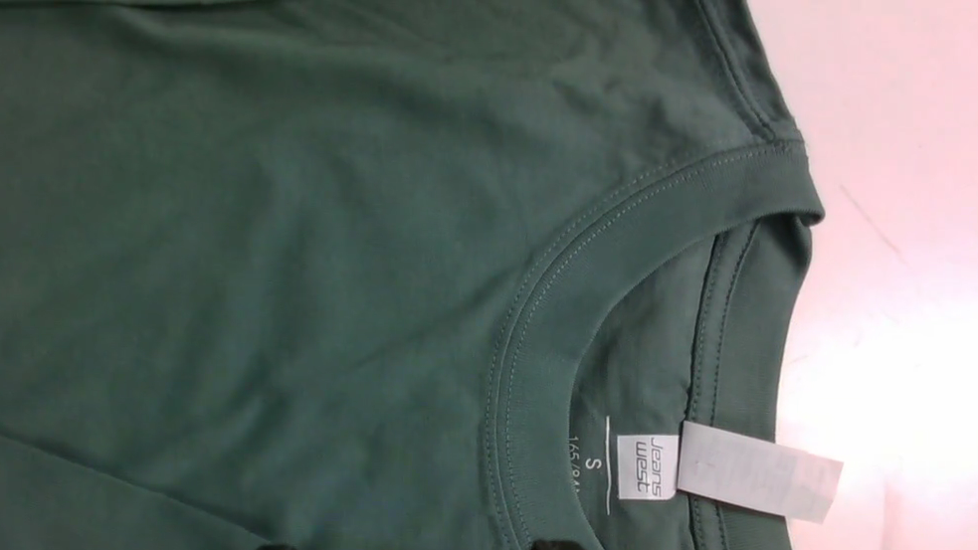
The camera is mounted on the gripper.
[INFO] range the longer blank tag near x=736, y=468 to the small label near x=644, y=451: 3 cm
[INFO] the longer blank tag near x=736, y=468 max extent: 5 cm
[INFO] estimated width of the small label near x=644, y=451: 2 cm
